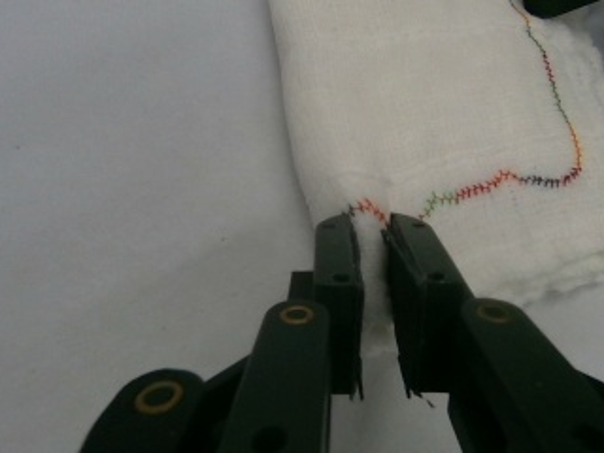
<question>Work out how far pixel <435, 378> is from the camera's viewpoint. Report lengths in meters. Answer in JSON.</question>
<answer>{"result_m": 0.074}</answer>
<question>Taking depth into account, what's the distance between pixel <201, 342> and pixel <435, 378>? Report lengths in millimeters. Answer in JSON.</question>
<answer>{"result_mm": 58}</answer>
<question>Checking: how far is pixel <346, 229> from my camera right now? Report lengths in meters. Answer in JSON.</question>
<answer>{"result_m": 0.088}</answer>
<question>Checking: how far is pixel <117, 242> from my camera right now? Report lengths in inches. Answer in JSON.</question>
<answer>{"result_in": 4.3}</answer>
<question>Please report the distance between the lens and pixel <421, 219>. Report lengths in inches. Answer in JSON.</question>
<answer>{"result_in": 3.9}</answer>
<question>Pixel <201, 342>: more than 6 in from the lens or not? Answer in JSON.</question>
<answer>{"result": false}</answer>
